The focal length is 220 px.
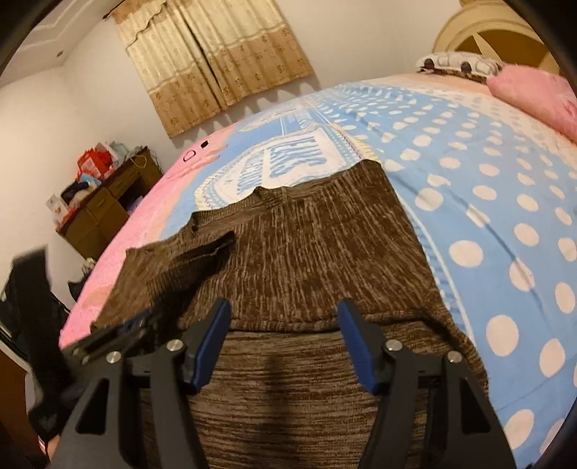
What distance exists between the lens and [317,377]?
119 millimetres

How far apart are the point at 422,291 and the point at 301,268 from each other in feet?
0.318

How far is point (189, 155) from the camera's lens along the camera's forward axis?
92.3 centimetres

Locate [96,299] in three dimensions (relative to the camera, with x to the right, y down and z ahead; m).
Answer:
(-0.374, 0.107, 0.323)

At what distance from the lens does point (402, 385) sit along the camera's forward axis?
5.2 centimetres

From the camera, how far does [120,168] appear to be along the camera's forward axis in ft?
5.079

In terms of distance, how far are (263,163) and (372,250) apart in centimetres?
32.1

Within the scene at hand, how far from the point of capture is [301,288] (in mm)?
167

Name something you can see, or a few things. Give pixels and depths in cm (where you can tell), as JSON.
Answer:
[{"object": "bed", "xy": [487, 202]}, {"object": "brown knitted sweater", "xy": [310, 253], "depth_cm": 18.8}]

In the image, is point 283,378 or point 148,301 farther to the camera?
point 148,301

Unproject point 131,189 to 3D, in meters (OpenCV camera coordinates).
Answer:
(-1.508, -0.578, 1.806)

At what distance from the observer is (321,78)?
64.09 inches

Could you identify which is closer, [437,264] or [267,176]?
[437,264]

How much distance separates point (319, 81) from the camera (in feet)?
5.410

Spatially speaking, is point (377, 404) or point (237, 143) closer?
point (377, 404)

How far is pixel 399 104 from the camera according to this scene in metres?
0.422

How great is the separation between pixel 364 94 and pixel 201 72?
1.710 meters

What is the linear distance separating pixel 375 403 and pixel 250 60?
2.239m
